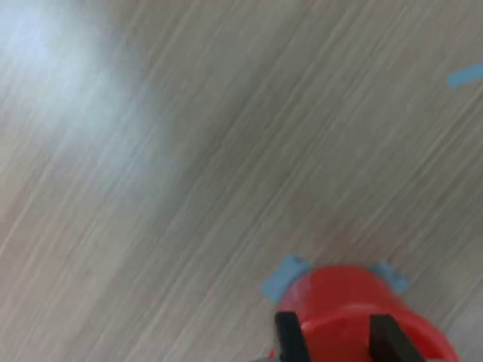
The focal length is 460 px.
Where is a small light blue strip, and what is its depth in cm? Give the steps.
Pixel: (294, 267)
Opposite edges: (267, 296), (302, 259)
Size in pixels = √((302 − 267)² + (296 − 259)²) = 51 px
Real size ≈ 3.3 cm
Depth = focal length × real size ÷ size in pixels = 460 × 3.3 ÷ 51 = 29.8 cm
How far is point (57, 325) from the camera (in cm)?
30.4
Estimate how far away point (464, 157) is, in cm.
26.9
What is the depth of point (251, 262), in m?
0.289
